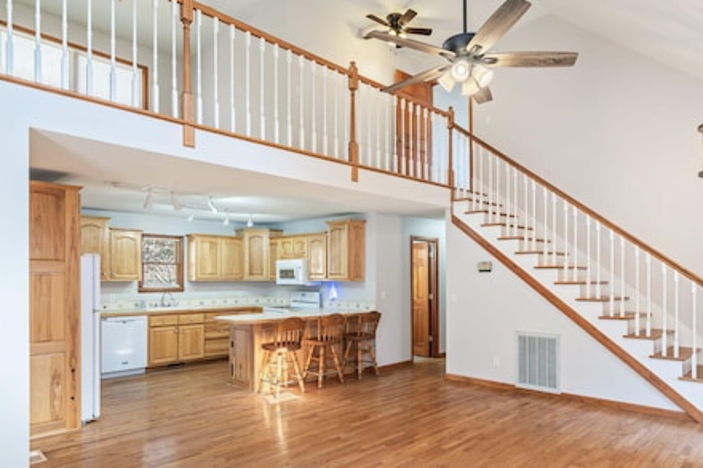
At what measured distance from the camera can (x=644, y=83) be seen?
5829mm

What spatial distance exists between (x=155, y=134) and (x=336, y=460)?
283cm

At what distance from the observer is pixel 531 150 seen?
6952mm

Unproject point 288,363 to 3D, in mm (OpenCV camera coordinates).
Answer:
(-824, 1741, 6429)

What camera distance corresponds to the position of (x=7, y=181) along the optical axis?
327 cm

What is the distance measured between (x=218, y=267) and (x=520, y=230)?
5244 millimetres

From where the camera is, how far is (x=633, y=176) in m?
5.83

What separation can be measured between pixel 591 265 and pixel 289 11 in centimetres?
504

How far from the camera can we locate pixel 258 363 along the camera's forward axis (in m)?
6.12

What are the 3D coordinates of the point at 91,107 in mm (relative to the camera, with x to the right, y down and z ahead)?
(-1741, -837, 3565)

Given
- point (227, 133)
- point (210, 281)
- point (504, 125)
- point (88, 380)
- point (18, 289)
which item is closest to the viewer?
point (18, 289)

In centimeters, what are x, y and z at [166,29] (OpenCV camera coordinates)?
(-251, -279, 727)

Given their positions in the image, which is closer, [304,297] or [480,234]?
[480,234]

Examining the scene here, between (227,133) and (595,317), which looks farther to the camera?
(595,317)

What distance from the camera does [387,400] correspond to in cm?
546

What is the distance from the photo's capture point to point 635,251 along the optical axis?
5474mm

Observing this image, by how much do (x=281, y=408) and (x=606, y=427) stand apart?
3.33 m

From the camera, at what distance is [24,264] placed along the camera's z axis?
3304 mm

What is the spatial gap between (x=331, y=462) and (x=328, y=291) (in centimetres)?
448

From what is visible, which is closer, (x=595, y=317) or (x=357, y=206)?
(x=595, y=317)

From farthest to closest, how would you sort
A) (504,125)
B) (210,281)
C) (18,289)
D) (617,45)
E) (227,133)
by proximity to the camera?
(210,281)
(504,125)
(617,45)
(227,133)
(18,289)

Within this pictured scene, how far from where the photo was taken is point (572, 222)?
20.2 ft

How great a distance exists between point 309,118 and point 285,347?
2965 millimetres
